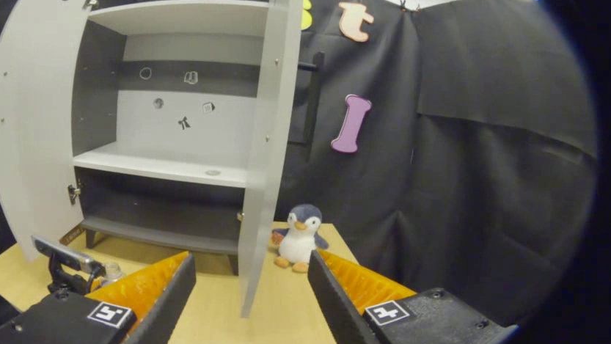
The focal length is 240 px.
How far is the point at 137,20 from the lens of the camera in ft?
1.24

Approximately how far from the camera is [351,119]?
3.593ft

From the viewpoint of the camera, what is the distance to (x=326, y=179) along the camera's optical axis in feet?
3.81

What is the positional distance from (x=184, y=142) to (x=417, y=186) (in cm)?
114.4

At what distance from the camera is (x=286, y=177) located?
1.11 meters

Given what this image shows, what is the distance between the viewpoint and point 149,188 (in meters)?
0.70

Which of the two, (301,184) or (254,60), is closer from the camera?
(254,60)

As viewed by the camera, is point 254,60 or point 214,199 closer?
point 254,60

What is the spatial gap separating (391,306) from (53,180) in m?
0.64

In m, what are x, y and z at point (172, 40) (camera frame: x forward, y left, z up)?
(0.550, 0.396, 0.489)

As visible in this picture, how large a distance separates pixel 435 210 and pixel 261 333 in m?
1.01

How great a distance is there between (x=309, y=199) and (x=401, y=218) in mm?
572

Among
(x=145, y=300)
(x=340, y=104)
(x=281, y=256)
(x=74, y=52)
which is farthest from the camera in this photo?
(x=340, y=104)

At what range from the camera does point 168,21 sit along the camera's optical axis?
17.05 inches

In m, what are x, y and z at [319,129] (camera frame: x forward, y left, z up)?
(1.081, -0.070, 0.222)

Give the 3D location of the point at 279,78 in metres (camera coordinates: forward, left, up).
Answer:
(0.238, 0.024, 0.116)

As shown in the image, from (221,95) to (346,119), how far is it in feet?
2.06

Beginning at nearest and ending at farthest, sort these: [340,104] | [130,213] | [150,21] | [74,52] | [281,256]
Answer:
[74,52], [150,21], [130,213], [281,256], [340,104]

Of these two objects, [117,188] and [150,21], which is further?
[117,188]

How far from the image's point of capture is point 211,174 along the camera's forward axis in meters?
0.51

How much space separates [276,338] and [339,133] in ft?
3.18

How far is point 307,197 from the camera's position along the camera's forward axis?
116.9 cm

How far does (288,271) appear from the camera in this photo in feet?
2.49
